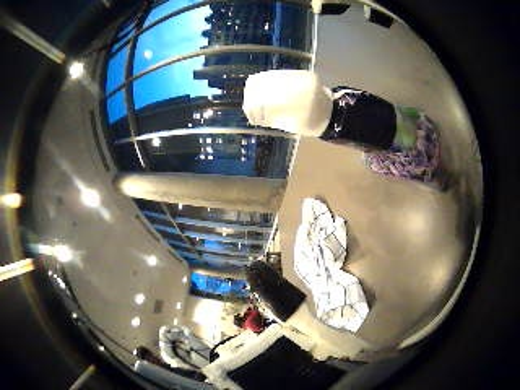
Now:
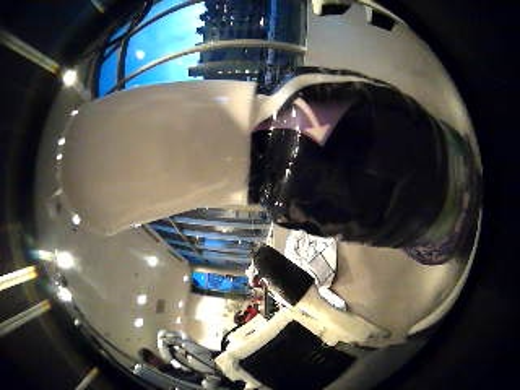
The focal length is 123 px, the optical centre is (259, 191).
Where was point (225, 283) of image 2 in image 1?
[223, 286]
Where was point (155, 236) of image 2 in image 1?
[155, 235]
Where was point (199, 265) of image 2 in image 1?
[198, 267]
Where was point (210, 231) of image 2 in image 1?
[210, 233]
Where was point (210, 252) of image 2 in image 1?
[210, 254]
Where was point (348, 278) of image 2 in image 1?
[359, 254]
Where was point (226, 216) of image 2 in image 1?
[227, 218]
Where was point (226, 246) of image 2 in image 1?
[226, 249]
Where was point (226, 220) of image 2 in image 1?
[227, 221]
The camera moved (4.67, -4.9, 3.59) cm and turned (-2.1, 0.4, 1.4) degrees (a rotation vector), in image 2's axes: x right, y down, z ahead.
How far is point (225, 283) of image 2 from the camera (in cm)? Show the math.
Same point in image 1: (223, 286)
Lens distortion: too large to triangulate
Depth by eye ≈ 538.2 cm
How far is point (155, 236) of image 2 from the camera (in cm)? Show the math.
Same point in image 1: (155, 235)
Lens distortion: too large to triangulate
Depth by eye ≈ 346.1 cm
